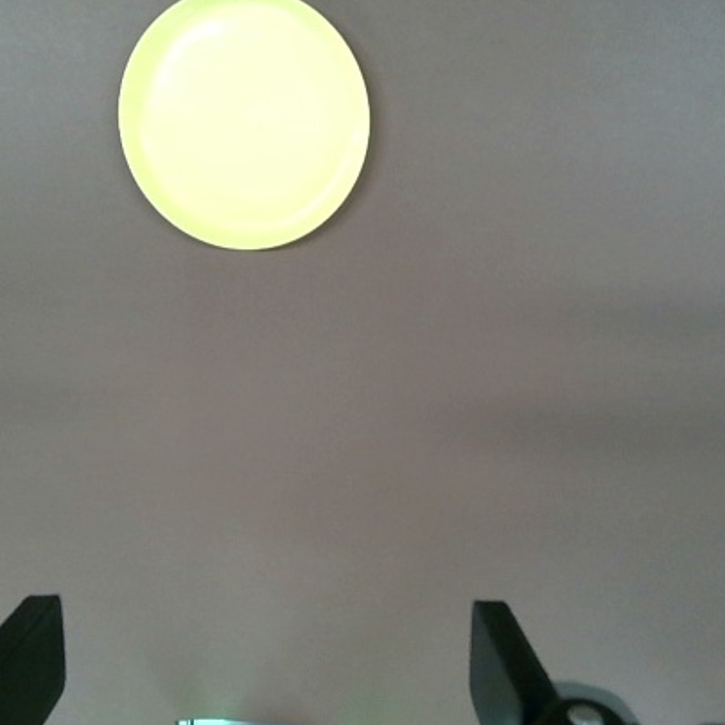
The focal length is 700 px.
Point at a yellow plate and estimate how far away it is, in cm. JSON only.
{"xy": [246, 119], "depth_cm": 51.9}
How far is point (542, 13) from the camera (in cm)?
49.2
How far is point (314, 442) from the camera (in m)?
0.60
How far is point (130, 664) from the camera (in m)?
0.69
